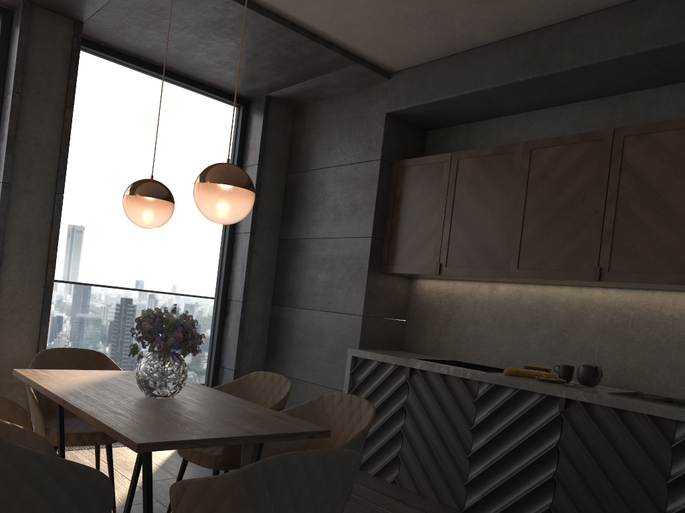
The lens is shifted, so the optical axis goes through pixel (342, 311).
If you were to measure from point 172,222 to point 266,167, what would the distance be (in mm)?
956

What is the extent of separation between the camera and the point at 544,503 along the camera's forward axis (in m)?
3.20

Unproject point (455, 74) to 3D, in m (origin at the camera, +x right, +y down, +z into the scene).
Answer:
(0.76, -1.60, 4.01)

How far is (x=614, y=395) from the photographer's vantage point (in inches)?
119

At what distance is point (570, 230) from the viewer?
3.45 metres

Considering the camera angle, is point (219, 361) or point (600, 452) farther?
point (219, 361)

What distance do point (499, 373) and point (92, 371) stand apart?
232 cm

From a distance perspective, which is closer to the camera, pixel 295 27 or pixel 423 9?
pixel 423 9

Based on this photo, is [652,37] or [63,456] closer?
[63,456]

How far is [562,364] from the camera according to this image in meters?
3.59

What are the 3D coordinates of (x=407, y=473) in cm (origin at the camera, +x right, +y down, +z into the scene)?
(43, 107, 388)

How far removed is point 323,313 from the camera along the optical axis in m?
4.81

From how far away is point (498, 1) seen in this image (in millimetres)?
3313

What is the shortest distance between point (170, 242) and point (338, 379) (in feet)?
5.97

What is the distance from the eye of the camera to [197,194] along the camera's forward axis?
2238mm

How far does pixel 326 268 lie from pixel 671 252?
2.56 m

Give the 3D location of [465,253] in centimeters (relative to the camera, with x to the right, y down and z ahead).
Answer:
(83, -39, 399)

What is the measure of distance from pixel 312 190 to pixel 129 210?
8.16ft

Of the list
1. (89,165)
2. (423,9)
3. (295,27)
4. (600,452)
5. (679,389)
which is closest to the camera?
(600,452)

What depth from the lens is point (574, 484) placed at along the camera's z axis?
3.09 metres

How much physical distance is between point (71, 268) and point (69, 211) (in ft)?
1.39

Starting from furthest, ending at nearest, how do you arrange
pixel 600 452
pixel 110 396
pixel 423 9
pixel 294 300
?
pixel 294 300, pixel 423 9, pixel 600 452, pixel 110 396

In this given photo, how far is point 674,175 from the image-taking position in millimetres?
3058
